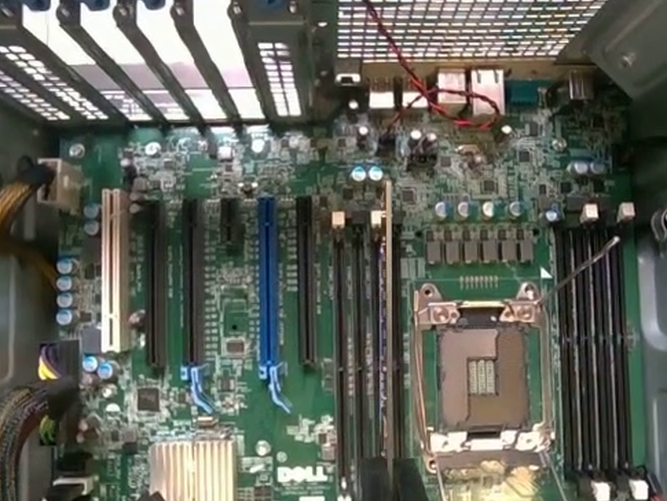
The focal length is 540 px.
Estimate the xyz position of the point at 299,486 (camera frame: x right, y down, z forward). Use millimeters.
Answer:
(-19, 129, 290)

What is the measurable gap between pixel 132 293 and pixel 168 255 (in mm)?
29

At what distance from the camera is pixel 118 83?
250 millimetres

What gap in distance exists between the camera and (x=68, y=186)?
0.286m

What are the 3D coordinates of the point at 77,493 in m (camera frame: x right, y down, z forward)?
(-0.133, 0.126, 0.276)

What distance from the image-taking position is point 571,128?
0.310m

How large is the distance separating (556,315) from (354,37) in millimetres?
183

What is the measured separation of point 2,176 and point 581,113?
0.310m

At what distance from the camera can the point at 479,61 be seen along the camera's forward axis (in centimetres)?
27.6

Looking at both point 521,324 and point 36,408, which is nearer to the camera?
point 36,408

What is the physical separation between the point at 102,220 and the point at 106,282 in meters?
0.036

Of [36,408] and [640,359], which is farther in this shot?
[640,359]

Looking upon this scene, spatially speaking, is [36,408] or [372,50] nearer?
[36,408]

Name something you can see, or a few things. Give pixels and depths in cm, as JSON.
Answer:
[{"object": "ram", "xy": [387, 337], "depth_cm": 29.1}, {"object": "CPU socket", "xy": [477, 376], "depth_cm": 29.5}]

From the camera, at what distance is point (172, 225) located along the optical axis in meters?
0.303

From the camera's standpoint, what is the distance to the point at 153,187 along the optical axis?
30.5cm

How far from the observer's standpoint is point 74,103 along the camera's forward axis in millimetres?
273

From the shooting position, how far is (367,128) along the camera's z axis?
0.307m
